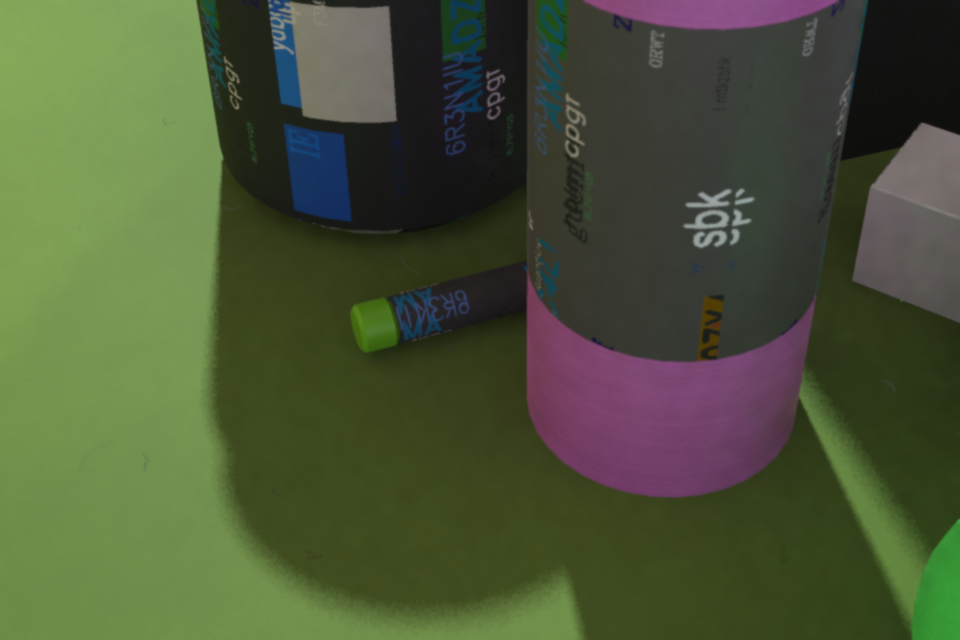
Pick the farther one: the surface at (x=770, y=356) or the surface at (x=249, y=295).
the surface at (x=249, y=295)
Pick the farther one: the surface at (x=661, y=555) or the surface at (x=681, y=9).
the surface at (x=661, y=555)
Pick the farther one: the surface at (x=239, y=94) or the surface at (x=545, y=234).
the surface at (x=239, y=94)
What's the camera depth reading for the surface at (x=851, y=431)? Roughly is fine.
34 centimeters
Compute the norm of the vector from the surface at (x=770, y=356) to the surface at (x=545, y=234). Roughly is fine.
5 centimeters
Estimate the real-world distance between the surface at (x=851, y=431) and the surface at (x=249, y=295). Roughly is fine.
14 centimeters
